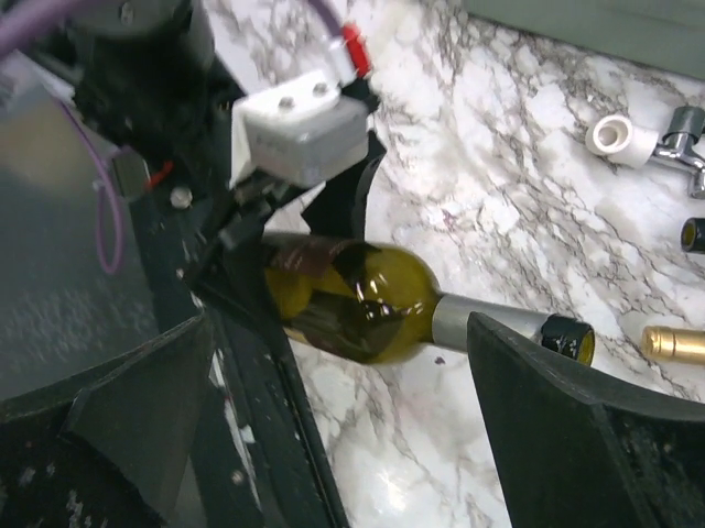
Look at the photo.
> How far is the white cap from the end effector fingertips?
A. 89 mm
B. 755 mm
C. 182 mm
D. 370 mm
D
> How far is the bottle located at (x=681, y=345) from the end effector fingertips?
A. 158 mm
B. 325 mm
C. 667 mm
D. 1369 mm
B
